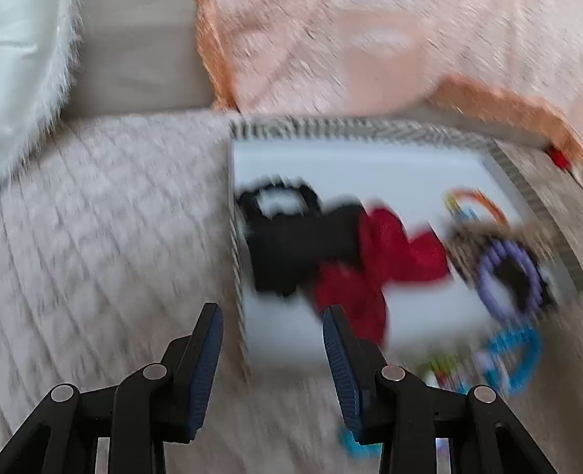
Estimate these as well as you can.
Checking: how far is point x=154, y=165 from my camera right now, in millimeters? 291 mm
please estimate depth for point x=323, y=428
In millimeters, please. 159 mm
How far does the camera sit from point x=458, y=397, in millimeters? 72 mm
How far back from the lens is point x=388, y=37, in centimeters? 30.9 cm
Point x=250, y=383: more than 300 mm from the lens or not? nope
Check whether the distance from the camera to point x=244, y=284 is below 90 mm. nope
